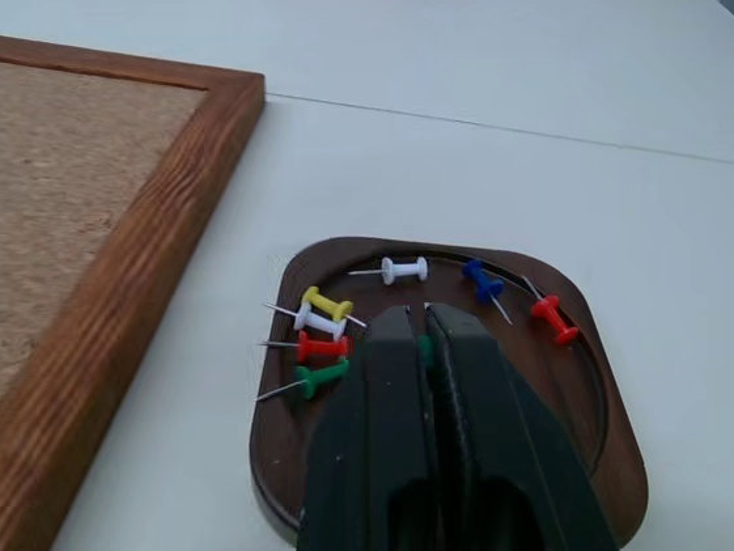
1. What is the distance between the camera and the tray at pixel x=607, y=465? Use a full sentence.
Looking through the camera, the tray at pixel x=607, y=465 is about 0.132 m away.
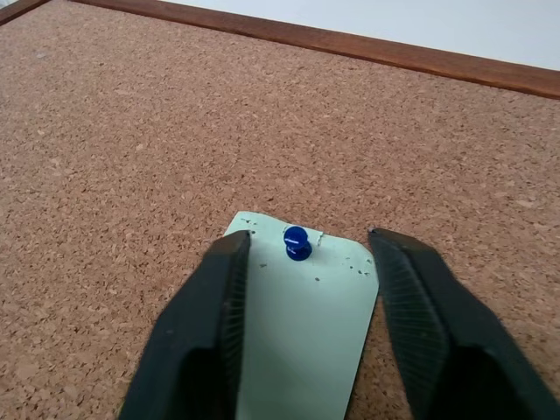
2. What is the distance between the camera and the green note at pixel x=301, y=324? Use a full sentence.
Looking through the camera, the green note at pixel x=301, y=324 is about 0.095 m away.
